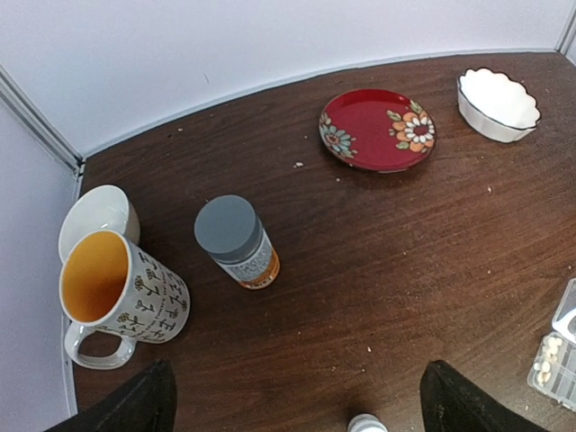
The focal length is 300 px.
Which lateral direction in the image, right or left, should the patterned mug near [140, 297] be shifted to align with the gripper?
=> right
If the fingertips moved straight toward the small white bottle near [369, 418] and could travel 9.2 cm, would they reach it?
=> nope
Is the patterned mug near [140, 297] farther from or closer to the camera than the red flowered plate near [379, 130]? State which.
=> closer
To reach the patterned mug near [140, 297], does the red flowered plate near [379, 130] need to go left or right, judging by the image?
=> left
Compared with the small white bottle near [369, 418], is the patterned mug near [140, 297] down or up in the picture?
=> up
